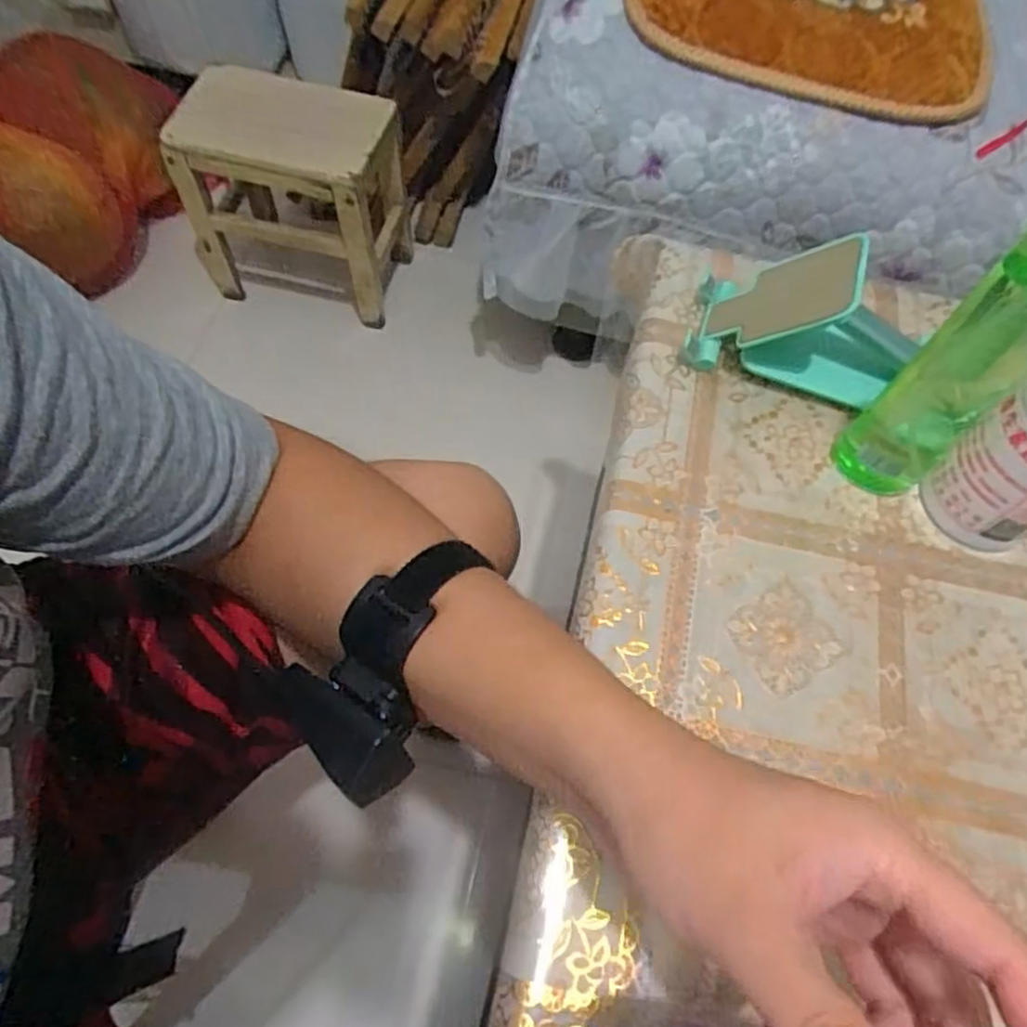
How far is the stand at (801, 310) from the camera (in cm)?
41.6
